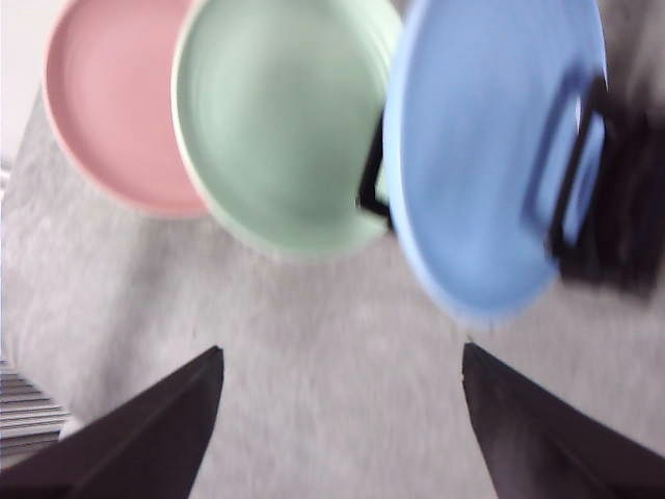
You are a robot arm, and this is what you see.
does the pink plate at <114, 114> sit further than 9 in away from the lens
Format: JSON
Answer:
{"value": true}
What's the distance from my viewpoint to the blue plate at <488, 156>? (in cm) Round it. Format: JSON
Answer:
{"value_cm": 27}
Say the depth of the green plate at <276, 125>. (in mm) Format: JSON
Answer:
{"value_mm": 328}
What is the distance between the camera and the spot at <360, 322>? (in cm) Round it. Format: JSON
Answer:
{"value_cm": 39}
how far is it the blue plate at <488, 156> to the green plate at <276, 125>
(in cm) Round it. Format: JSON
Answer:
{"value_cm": 15}
